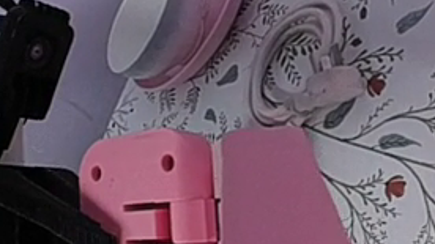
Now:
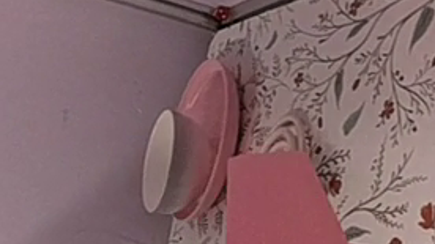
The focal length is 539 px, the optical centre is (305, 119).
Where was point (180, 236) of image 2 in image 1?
[131, 108]
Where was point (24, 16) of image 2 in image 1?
out of view
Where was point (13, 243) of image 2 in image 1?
out of view
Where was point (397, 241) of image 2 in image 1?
out of view
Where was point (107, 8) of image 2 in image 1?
out of view
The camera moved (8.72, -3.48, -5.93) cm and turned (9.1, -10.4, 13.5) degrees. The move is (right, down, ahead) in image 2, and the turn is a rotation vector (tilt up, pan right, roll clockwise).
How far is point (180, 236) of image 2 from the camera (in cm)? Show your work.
Match in image 1: (131, 108)
Lens distortion: too large to triangulate
Depth ≈ 68.9 cm
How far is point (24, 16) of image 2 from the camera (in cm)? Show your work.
Match in image 1: out of view, so can't triangulate
Depth ≈ 68.0 cm
